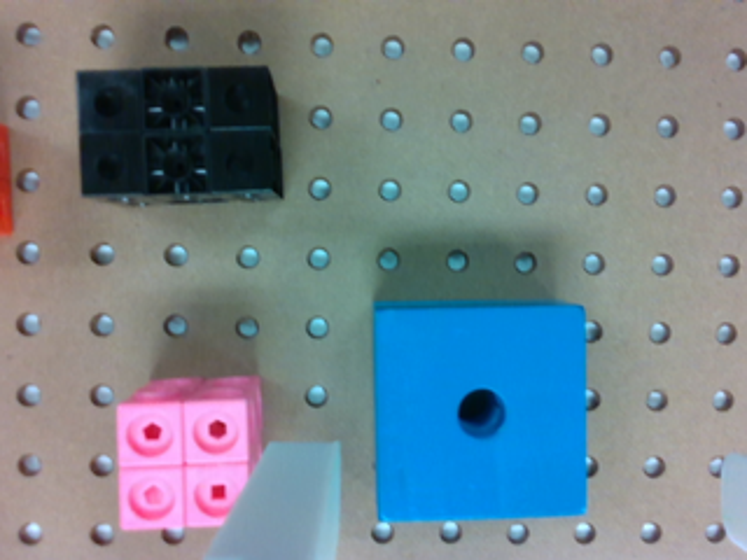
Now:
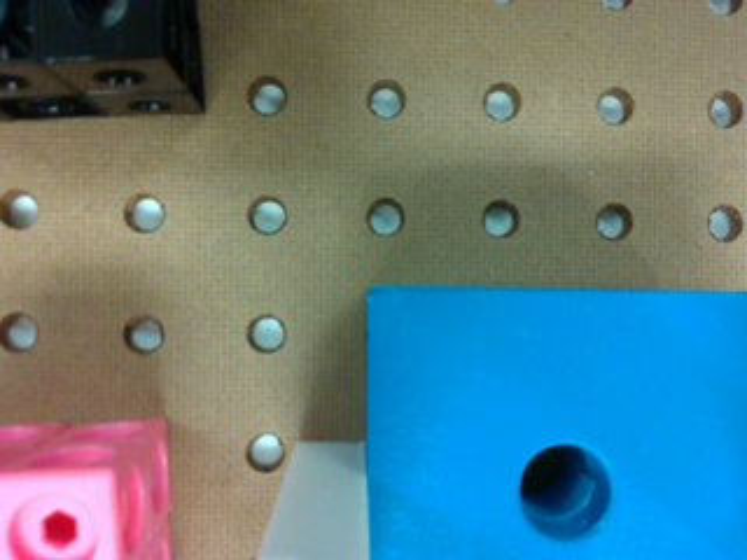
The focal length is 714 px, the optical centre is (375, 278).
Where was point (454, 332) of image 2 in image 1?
[422, 331]
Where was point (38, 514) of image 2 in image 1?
[206, 421]
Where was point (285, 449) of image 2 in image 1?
[328, 394]
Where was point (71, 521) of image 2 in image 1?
[223, 425]
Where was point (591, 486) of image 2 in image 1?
[497, 410]
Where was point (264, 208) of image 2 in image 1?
[317, 253]
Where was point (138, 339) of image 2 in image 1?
[243, 329]
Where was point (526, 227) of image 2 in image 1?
[472, 266]
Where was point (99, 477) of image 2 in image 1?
[239, 402]
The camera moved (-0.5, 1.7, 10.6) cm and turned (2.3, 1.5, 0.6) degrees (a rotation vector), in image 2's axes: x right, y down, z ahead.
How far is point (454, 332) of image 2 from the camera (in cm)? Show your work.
Match in image 1: (422, 331)
Lens distortion: small
With the camera's turn undone = (422, 331) rotated by (-2.3, -1.5, -0.6) degrees = (404, 359)
Disparity in x = 404 - 454 = -50 px
Pixels from centre = 404 - 375 = 29 px
Depth = (focal length * move right - pixels from centre * move ahead) / disparity = (714 * (-0.5) - 29 * 10.6) / (-50) = (-357 - 307.4) / (-50) = -664.4 / (-50) = 13.3 cm
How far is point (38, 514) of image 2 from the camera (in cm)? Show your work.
Match in image 1: (206, 421)
Lens distortion: small
With the camera's turn undone = (206, 421) rotated by (-2.3, -1.5, -0.6) degrees = (186, 454)
Disparity in x = 186 - 38 = 148 px
Pixels from centre = 186 - 375 = -189 px
Depth = (focal length * move right - pixels from centre * move ahead) / disparity = (714 * (-0.5) - (-189) * 10.6) / 148 = (-357 - (-2003.4)) / 148 = 1646.4 / 148 = 11.1 cm
